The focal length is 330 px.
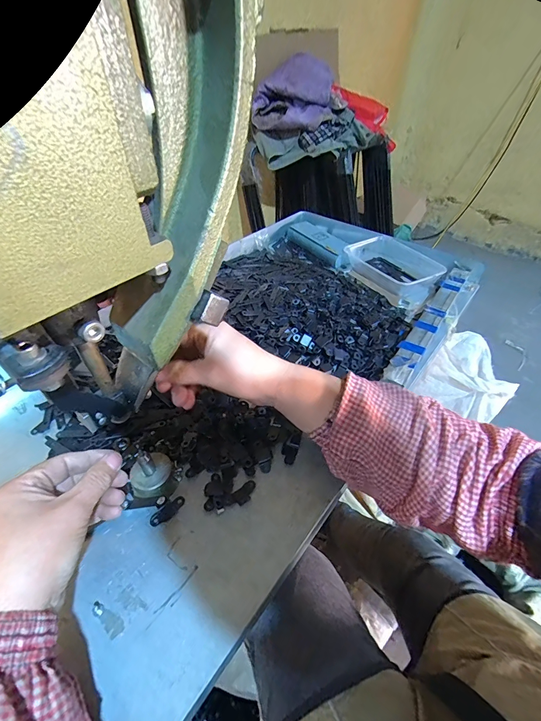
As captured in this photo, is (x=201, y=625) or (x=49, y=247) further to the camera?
(x=201, y=625)

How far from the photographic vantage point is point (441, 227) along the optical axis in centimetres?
243.4

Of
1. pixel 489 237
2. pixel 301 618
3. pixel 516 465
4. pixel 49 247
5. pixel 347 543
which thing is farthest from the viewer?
pixel 489 237

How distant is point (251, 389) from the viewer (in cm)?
31.0

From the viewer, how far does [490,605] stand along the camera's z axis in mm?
506

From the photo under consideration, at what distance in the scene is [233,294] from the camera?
544 millimetres

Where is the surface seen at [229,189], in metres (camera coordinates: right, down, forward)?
(-0.024, -0.100, 0.195)

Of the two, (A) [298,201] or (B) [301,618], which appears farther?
(A) [298,201]

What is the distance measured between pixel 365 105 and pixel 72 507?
164.2 cm

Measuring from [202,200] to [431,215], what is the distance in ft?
8.699

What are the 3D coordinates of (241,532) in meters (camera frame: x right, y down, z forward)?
(-0.026, 0.155, 0.300)

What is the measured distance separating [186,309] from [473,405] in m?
1.255

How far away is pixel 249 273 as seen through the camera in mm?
605

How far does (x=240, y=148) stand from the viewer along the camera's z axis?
18.8 cm

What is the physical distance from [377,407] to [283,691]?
342 mm

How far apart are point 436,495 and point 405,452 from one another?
46 millimetres

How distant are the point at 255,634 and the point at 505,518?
0.340 m

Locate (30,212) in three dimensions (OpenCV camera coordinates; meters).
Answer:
(-0.092, -0.057, 0.128)

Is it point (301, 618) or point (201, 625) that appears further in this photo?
point (301, 618)

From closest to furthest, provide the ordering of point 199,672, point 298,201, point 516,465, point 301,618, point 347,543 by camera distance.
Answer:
1. point 199,672
2. point 516,465
3. point 301,618
4. point 347,543
5. point 298,201

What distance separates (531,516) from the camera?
0.828 feet

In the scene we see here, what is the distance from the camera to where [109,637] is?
0.248m

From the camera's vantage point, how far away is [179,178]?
19.9 cm
